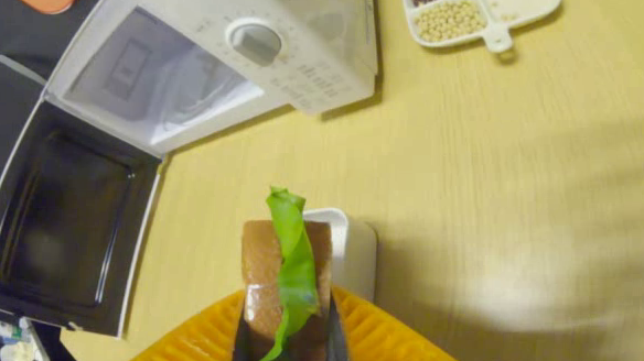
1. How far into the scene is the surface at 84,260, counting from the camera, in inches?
15.8in
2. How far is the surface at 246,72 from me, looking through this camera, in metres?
0.282m
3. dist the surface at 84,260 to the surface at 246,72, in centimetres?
37.7cm
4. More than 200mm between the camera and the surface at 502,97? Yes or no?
Yes
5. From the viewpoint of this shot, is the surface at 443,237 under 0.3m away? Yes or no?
Yes
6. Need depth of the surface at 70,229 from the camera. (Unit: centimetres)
39.7cm
